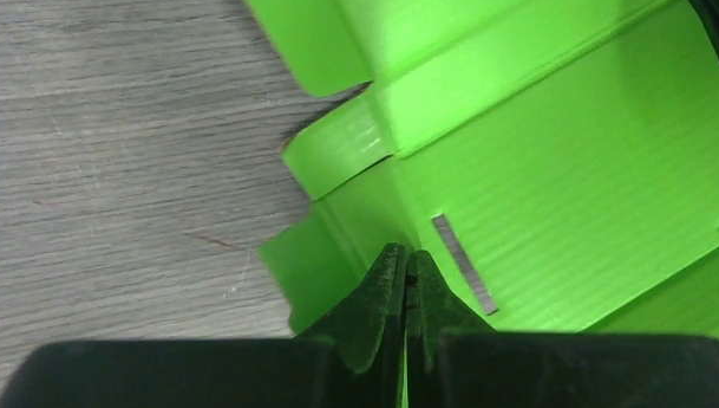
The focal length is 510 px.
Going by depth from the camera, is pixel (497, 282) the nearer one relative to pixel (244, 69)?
No
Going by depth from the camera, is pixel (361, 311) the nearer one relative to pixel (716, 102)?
Yes
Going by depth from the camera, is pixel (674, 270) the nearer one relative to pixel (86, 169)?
No
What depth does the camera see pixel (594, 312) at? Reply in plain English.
The camera sees pixel (594, 312) at a depth of 17.0 cm.
